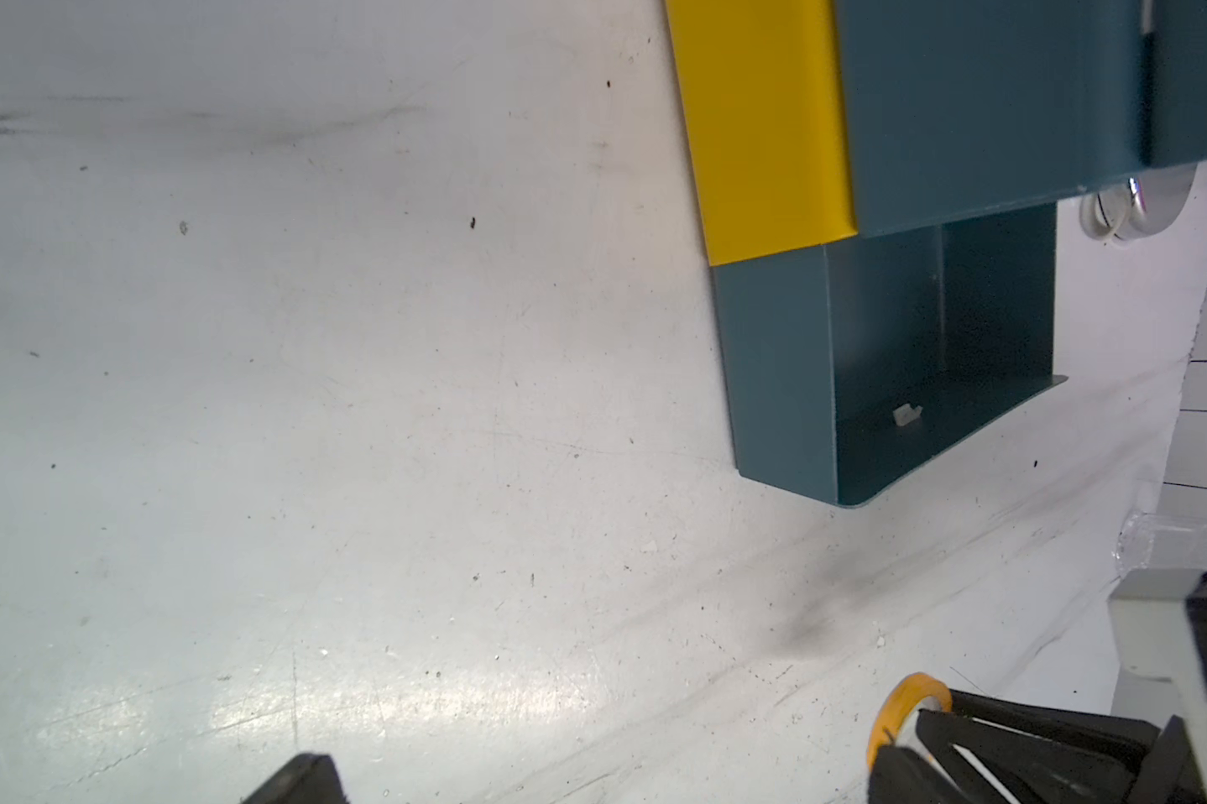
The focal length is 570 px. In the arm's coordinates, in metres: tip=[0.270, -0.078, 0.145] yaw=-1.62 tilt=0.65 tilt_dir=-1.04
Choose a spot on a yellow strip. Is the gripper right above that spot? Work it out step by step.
Yellow strip: at (747, 0)
Spot straight below the gripper: (390, 559)
Gap right in the picture ≈ 0.114 m
Gap up in the picture ≈ 0.182 m
Picture right, in the arm's axes = (cos(yaw), sin(yaw)) = (cos(-1.62), sin(-1.62)) = (-0.049, -0.999)
Picture up, in the arm's axes = (-sin(yaw), cos(yaw)) = (0.999, -0.049)
Move = gap right * picture right + gap up * picture up = 0.114 * (-0.049, -0.999) + 0.182 * (0.999, -0.049) = (0.176, -0.123) m
New position = tip + move = (0.270, -0.078) + (0.176, -0.123) = (0.446, -0.201) m
Length of the move = sqrt(0.176^2 + (-0.123)^2) = 0.215 m
Lined up (within 0.02 m)? 0.215 >= 0.02, so no
